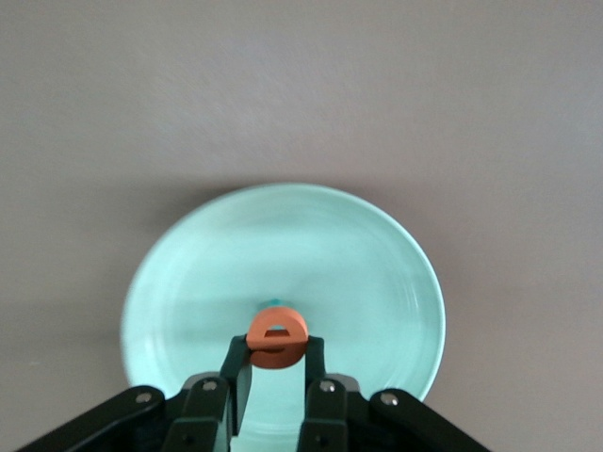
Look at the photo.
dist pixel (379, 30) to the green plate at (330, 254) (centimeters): 13.9
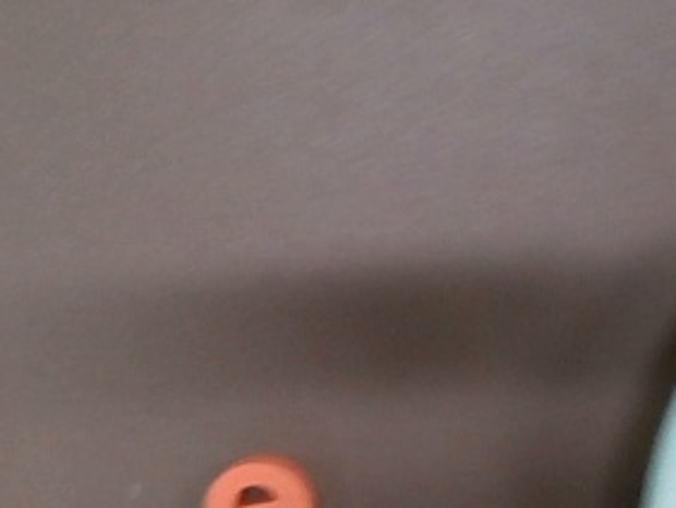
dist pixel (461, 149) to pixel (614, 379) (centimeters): 6.6
